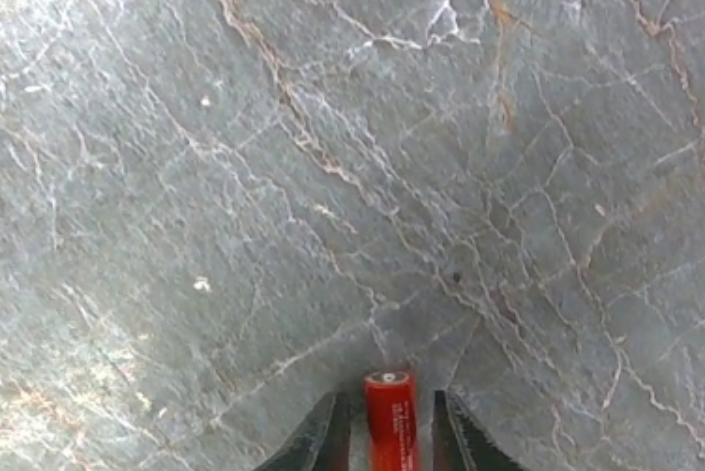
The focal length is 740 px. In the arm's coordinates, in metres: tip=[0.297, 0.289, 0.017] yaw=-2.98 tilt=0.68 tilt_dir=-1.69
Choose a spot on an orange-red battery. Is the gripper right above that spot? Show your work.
Orange-red battery: at (392, 466)
Spot straight below the gripper: (386, 408)
Offset right in the picture: about 0.000 m
Offset up in the picture: about -0.011 m
Picture right, in the arm's axes = (cos(yaw), sin(yaw)) = (cos(-2.98), sin(-2.98)) = (-0.987, -0.161)
Picture up, in the arm's axes = (-sin(yaw), cos(yaw)) = (0.161, -0.987)
Move = offset right * picture right + offset up * picture up = 0.000 * (-0.987, -0.161) + (-0.011) * (0.161, -0.987) = (-0.002, 0.011) m
Goal = tip + move = (0.297, 0.289) + (-0.002, 0.011) = (0.295, 0.300) m
Distance to move = sqrt((-0.002)^2 + 0.011^2) = 0.011 m
Lined up (within 0.02 m)? 0.011 < 0.02, so yes
